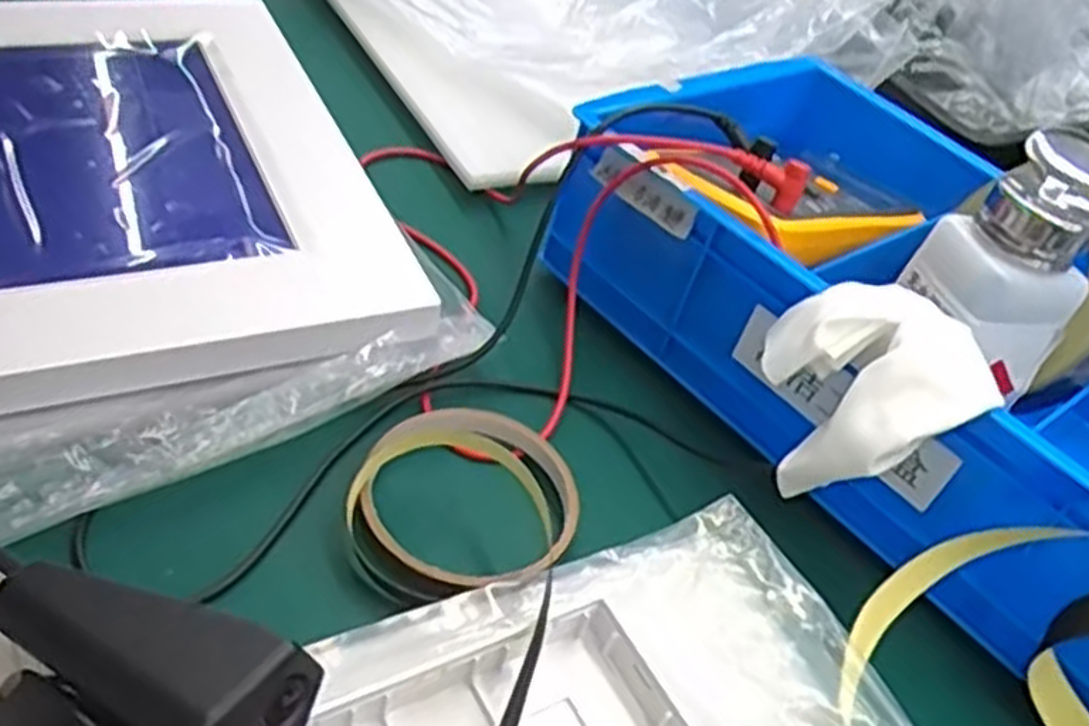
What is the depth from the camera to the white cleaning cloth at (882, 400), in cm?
35.4
